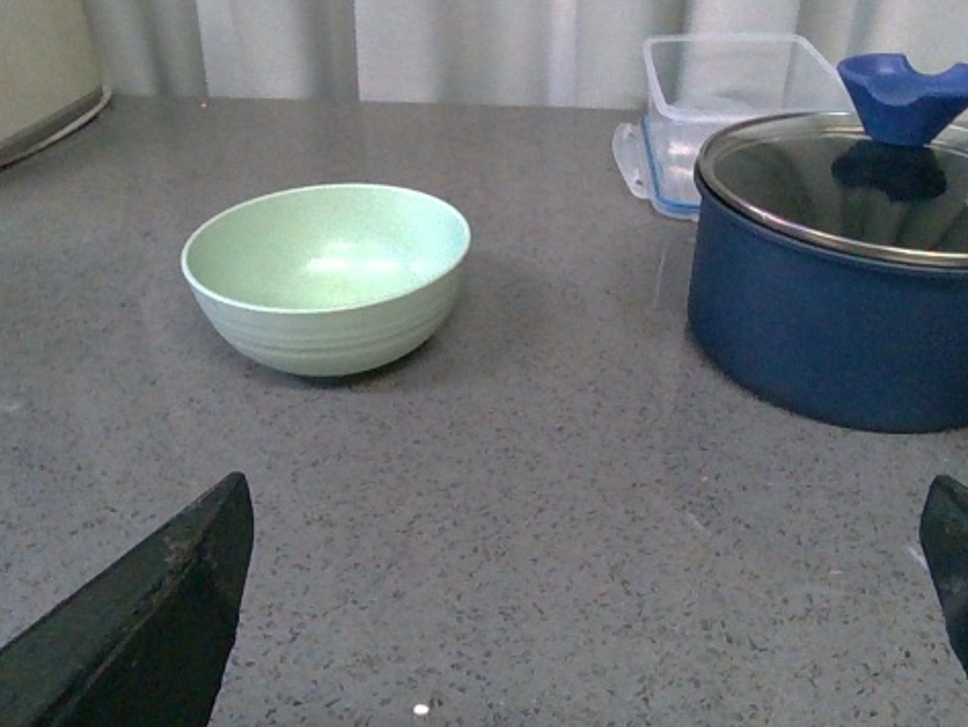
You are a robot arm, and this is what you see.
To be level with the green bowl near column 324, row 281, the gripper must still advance 31.7 cm.
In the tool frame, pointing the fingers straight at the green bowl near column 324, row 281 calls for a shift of 10.7 cm left and 13.8 cm down.
